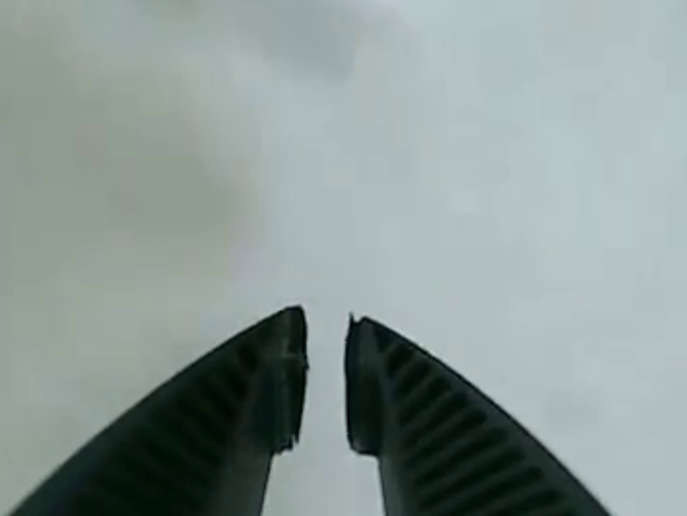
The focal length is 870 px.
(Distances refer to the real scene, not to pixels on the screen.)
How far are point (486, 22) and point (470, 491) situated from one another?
0.084m

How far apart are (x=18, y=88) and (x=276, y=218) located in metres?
0.048

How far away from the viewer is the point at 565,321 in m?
0.166

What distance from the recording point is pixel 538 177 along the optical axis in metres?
0.157

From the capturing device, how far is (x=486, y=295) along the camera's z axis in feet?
0.536

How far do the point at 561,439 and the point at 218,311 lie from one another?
0.238ft

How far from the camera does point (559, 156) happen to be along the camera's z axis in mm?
156

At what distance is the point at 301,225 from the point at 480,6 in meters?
0.049

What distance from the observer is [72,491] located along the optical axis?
0.098m

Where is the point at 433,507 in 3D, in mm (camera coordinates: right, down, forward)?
(10, 28, 98)

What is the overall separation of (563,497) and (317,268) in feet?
0.240

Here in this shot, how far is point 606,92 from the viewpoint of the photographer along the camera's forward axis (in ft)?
0.502

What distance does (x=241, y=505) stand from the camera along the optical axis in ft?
0.356

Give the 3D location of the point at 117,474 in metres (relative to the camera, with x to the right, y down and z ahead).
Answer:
(-0.026, 0.025, 0.101)

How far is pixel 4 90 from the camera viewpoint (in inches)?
5.86

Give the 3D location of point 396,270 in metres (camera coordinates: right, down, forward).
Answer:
(0.010, 0.002, 0.161)

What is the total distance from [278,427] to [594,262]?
0.072 metres

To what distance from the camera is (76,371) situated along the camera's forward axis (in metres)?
0.164
